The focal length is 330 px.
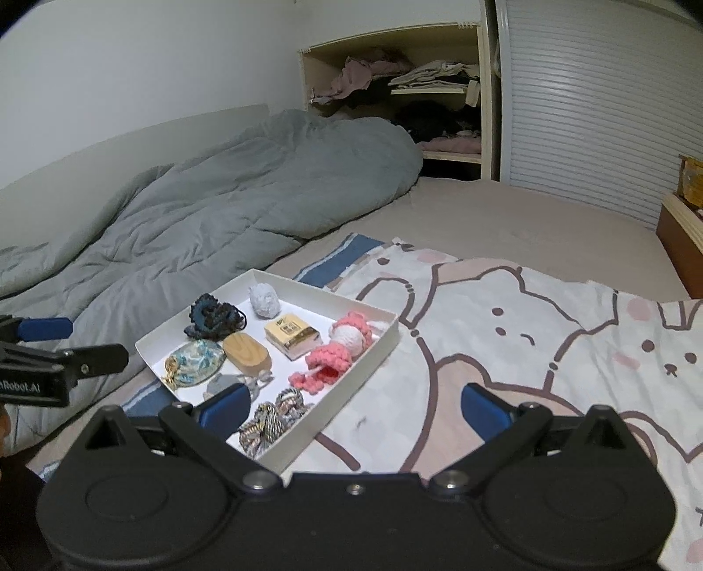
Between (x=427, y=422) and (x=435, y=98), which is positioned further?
(x=435, y=98)

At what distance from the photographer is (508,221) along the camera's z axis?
0.776 m

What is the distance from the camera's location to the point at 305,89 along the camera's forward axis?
1222 millimetres

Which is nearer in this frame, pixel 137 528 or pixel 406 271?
pixel 137 528

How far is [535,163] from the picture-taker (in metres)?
0.926

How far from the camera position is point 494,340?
42.6 centimetres

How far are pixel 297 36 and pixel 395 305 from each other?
53.38 inches

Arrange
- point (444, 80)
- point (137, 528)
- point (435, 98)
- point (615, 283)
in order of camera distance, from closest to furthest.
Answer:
1. point (137, 528)
2. point (615, 283)
3. point (444, 80)
4. point (435, 98)

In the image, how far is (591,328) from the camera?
41.4 cm

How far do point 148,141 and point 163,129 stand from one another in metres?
0.066

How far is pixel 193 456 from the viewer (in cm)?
6.3

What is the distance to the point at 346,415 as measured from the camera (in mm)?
361

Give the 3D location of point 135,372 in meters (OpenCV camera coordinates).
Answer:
(-0.372, 0.111, 0.444)

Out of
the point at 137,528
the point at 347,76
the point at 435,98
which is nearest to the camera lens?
the point at 137,528

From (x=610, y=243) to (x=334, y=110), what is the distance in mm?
1210

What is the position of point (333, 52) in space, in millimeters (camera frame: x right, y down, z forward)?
(-117, -1138, 1147)

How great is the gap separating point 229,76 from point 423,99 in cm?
84.3

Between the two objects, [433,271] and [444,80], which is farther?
[444,80]

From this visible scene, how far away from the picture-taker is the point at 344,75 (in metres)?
1.119

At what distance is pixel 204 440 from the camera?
0.216 feet

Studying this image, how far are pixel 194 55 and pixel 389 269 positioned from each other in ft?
3.397

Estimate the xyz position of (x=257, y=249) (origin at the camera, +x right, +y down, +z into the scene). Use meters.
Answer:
(-0.210, -0.115, 0.648)

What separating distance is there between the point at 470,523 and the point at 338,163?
1.006 m
